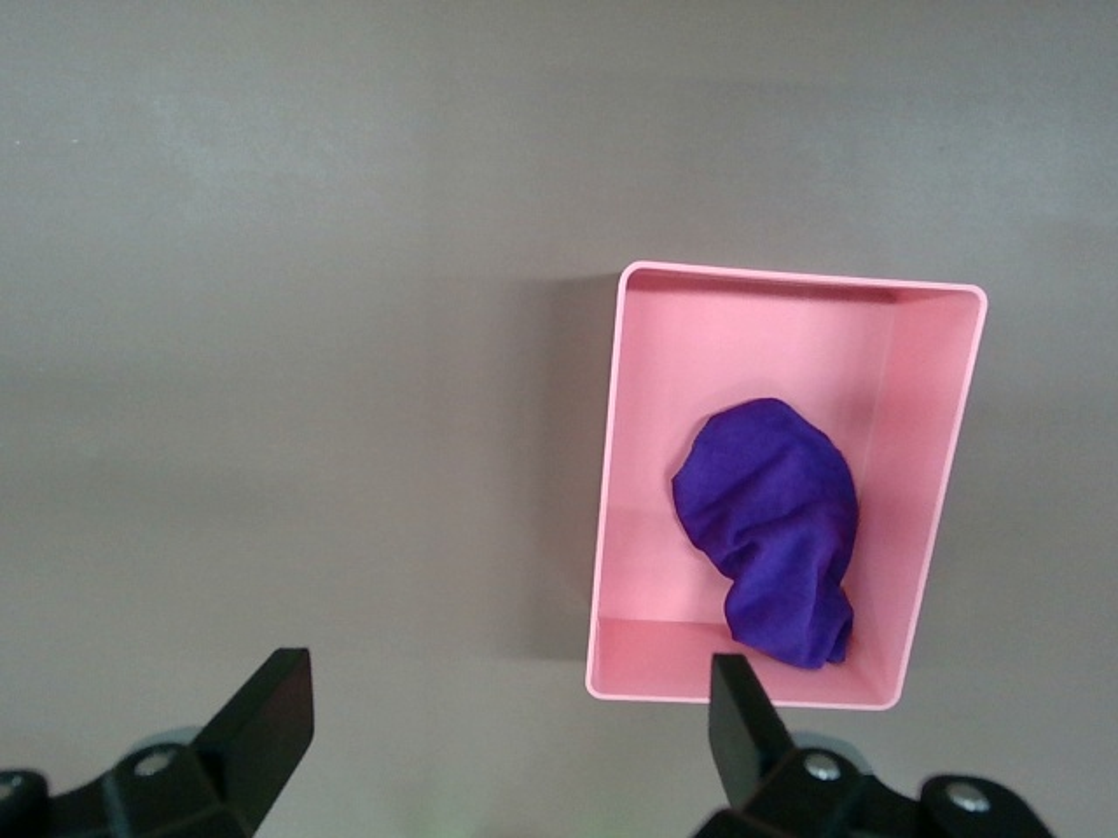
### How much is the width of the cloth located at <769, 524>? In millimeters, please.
131 millimeters.

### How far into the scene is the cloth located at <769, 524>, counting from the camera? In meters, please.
0.55 meters.

